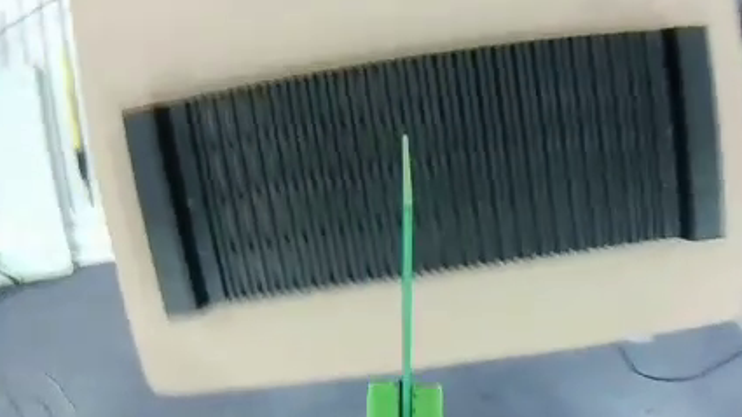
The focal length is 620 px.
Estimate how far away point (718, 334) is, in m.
1.501
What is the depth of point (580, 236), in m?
0.508
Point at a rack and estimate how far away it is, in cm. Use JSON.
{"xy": [536, 191], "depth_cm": 50.1}
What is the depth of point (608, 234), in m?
0.507
